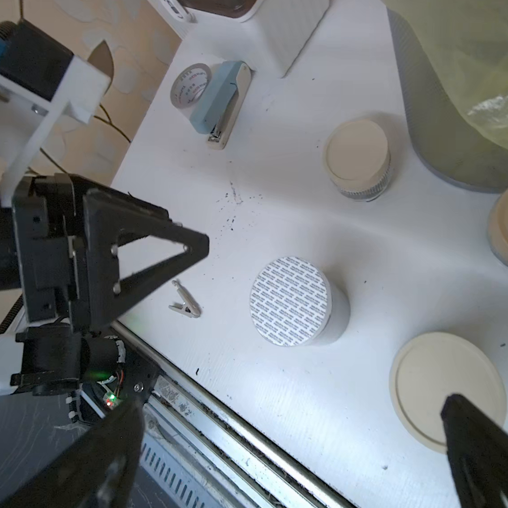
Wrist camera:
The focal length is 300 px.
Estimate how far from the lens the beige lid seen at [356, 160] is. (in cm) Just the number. 36.0
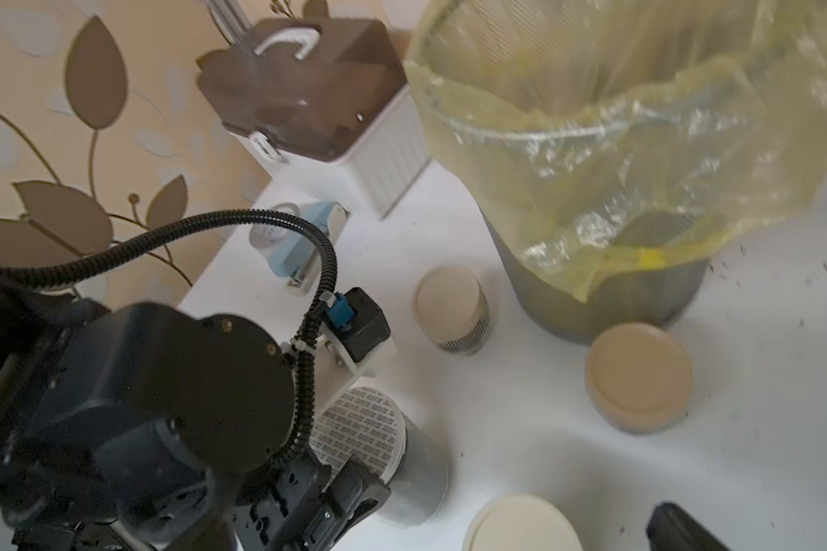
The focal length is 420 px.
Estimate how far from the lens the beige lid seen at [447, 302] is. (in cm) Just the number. 47.2
